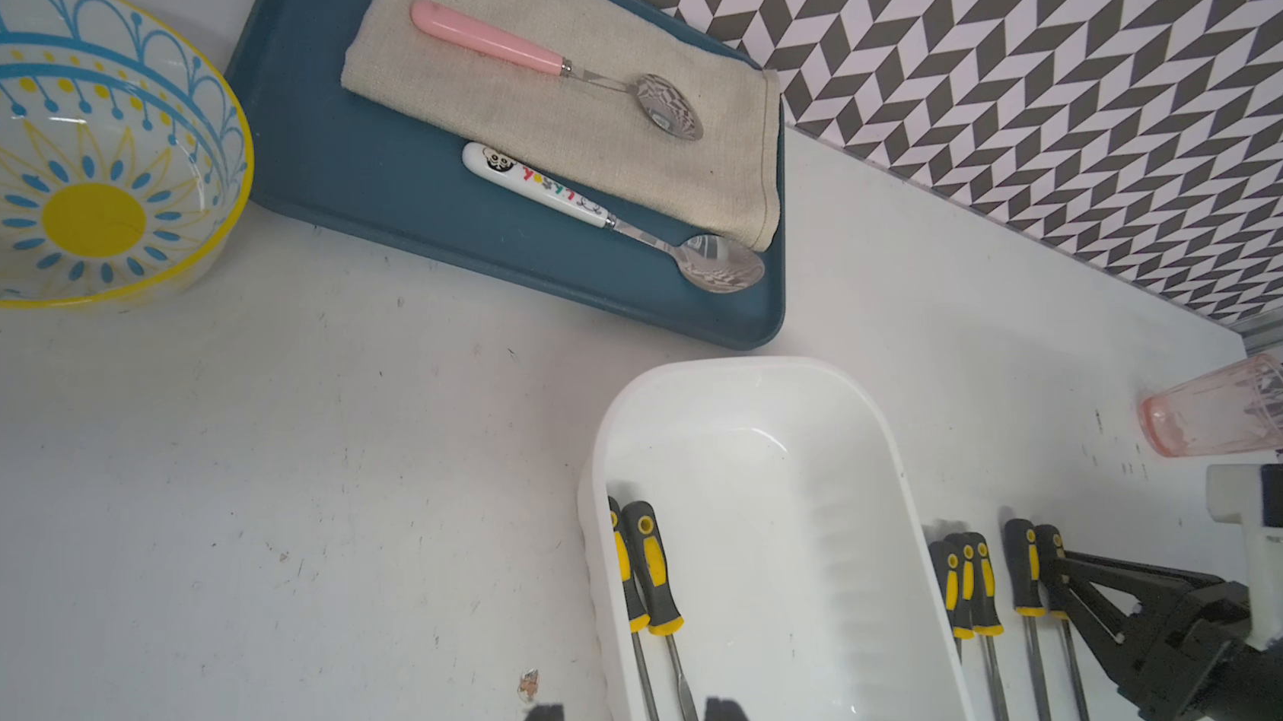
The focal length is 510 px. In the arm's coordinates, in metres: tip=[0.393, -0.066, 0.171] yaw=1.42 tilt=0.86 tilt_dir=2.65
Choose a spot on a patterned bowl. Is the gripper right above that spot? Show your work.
Patterned bowl: at (46, 141)
Spot straight below the gripper: (471, 646)
Offset right in the picture ≈ -0.199 m
Offset up in the picture ≈ 0.197 m
Picture right, in the arm's axes = (cos(yaw), sin(yaw)) = (cos(1.42), sin(1.42)) = (0.150, 0.989)
Picture up, in the arm's axes = (-sin(yaw), cos(yaw)) = (-0.989, 0.150)
Move = offset right · picture right + offset up · picture up = -0.199 · (0.150, 0.989) + 0.197 · (-0.989, 0.150) = (-0.225, -0.167) m
New position = tip + move = (0.393, -0.066) + (-0.225, -0.167) = (0.168, -0.233) m
Distance to move = √((-0.225)² + (-0.167)²) = 0.280 m
Lined up (within 0.02 m)? 0.280 ≥ 0.02, so no
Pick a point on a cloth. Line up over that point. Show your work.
Cloth: at (574, 128)
Spot straight below the gripper: (471, 646)
Offset right in the picture ≈ 0.040 m
Offset up in the picture ≈ 0.281 m
Picture right, in the arm's axes = (cos(yaw), sin(yaw)) = (cos(1.42), sin(1.42)) = (0.150, 0.989)
Picture up, in the arm's axes = (-sin(yaw), cos(yaw)) = (-0.989, 0.150)
Move = offset right · picture right + offset up · picture up = 0.040 · (0.150, 0.989) + 0.281 · (-0.989, 0.150) = (-0.272, 0.082) m
New position = tip + move = (0.393, -0.066) + (-0.272, 0.082) = (0.121, 0.016) m
Distance to move = √((-0.272)² + 0.082²) = 0.284 m
Lined up to begin with (within 0.02 m)? 0.284 ≥ 0.02, so no
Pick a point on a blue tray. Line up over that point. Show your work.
Blue tray: at (366, 173)
Spot straight below the gripper: (471, 646)
Offset right in the picture ≈ -0.075 m
Offset up in the picture ≈ 0.225 m
Picture right, in the arm's axes = (cos(yaw), sin(yaw)) = (cos(1.42), sin(1.42)) = (0.150, 0.989)
Picture up, in the arm's axes = (-sin(yaw), cos(yaw)) = (-0.989, 0.150)
Move = offset right · picture right + offset up · picture up = -0.075 · (0.150, 0.989) + 0.225 · (-0.989, 0.150) = (-0.234, -0.040) m
New position = tip + move = (0.393, -0.066) + (-0.234, -0.040) = (0.159, -0.106) m
Distance to move = √((-0.234)² + (-0.040)²) = 0.237 m
Lined up to begin with (within 0.02 m)? 0.237 ≥ 0.02, so no
